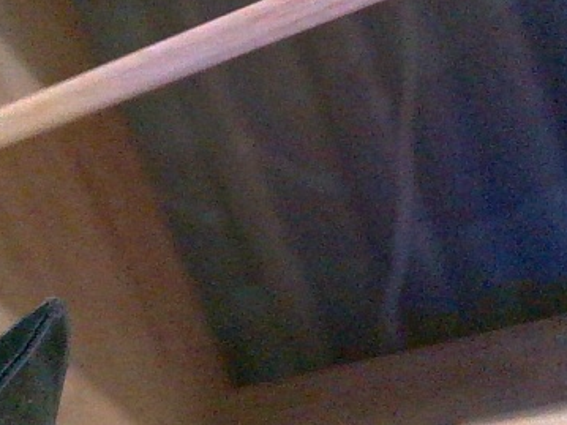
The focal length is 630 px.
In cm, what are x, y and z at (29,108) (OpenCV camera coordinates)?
(-12.1, -4.9, 29.2)

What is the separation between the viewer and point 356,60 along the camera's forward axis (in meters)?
0.646

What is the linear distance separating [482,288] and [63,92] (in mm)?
547

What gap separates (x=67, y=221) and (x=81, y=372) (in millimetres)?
113

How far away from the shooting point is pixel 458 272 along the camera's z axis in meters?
0.704

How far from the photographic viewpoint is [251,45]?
26.4cm

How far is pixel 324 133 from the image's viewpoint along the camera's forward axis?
679mm

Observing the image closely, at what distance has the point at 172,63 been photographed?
10.70 inches

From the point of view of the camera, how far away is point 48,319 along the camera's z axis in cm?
9.2

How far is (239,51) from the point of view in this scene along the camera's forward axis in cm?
26.6

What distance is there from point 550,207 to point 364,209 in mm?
195

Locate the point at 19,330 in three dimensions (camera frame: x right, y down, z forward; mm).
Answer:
(-37, 17, 89)

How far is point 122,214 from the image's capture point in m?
0.567

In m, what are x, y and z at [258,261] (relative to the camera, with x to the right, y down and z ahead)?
(-0.030, 0.057, 0.741)

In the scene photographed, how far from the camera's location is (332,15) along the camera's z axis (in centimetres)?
25.4
